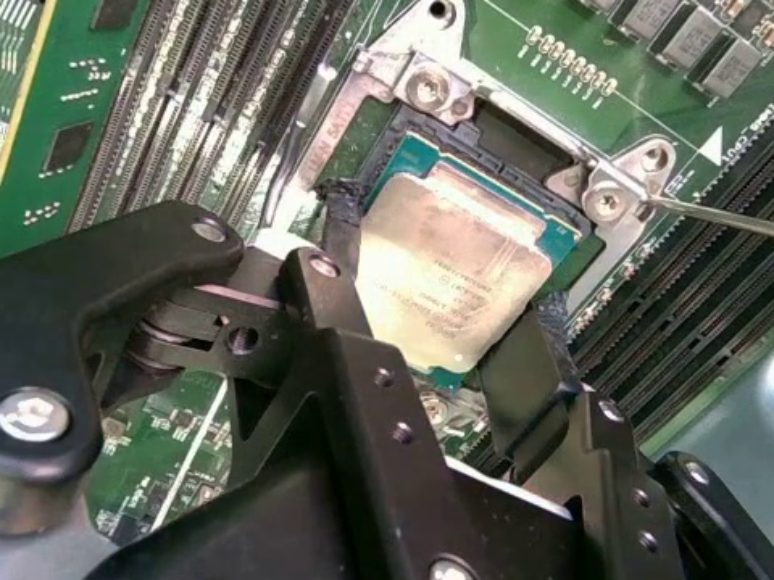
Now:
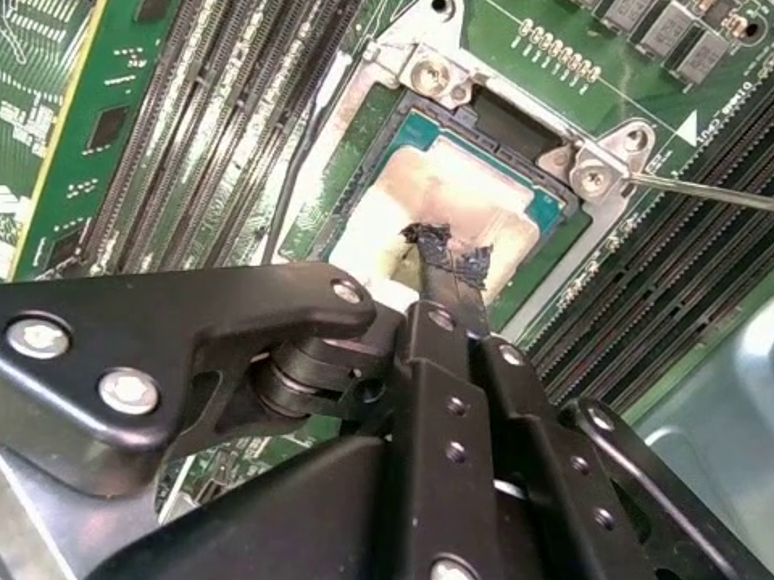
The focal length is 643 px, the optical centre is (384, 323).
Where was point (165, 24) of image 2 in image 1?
[131, 32]
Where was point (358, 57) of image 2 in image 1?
[348, 68]
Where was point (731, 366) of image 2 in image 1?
[754, 401]
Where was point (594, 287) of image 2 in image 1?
[607, 317]
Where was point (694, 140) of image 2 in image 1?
[718, 159]
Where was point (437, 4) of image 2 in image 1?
[436, 8]
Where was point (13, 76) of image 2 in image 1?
out of view
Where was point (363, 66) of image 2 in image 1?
[353, 78]
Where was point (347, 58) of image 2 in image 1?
[334, 72]
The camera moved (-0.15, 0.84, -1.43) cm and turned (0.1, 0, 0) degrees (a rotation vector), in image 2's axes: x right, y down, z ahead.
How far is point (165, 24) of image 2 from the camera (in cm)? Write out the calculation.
Same point in image 1: (131, 32)
Lens distortion: small
Without the rotation = (131, 32) rotated by (-0.1, 0, 0) degrees = (131, 33)
Disparity in x = 131 - 165 = -34 px
Pixels from centre = 131 - 384 = -253 px
Depth = (focal length * move right - pixels from centre * move ahead) / disparity = (643 * (-0.15) - (-253) * (-1.43)) / (-34) = (-96.45 - 361.79) / (-34) = -458.24 / (-34) = 13.5 cm
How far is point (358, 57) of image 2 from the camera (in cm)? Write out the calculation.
Same point in image 1: (348, 68)
Lens distortion: small
Without the rotation = (348, 68) rotated by (-0.1, 0, 0) degrees = (348, 69)
Disparity in y = 69 - 57 = 12 px
Pixels from centre = 69 - 323 = -254 px
Depth = (focal length * move down - pixels from centre * move ahead) / disparity = (643 * 0.84 - (-254) * (-1.43)) / 12 = (540.12 - 363.22) / 12 = 176.9 / 12 = 14.7 cm
